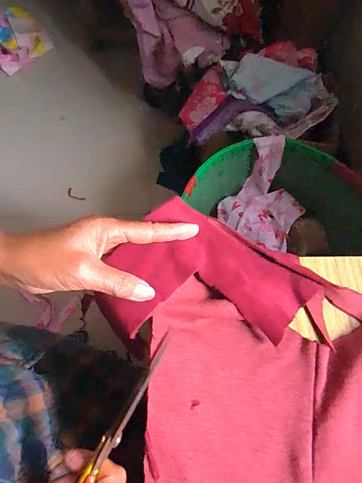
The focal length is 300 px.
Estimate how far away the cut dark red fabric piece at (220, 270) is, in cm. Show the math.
Edge pixels: (96, 296), (314, 295)
Real size ≈ 20.1 cm
Size in the image = √((314 - 96)² + (296 - 295)²) = 218 px
Distance from the camera = focal length × real size / size in the image = 300 × 20.1 / 218 = 27.7 cm
